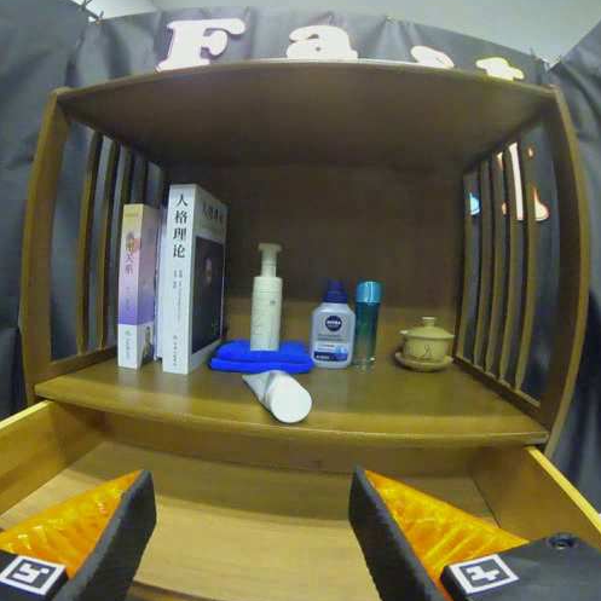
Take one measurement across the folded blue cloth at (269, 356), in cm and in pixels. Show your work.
Actual span ≈ 12.8 cm
Opposite edges: (212, 356), (308, 356)
Span in the image = 308 − 212 = 96 px
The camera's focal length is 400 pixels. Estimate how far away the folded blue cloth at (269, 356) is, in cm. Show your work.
Distance from the camera = focal length × actual span / span in the image = 400 × 12.8 / 96 = 53.3 cm
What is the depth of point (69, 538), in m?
0.09
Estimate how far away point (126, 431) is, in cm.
48.1
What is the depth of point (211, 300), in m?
0.56
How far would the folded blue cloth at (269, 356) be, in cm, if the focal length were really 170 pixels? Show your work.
Distance from the camera = focal length × actual span / span in the image = 170 × 12.8 / 96 = 22.7 cm
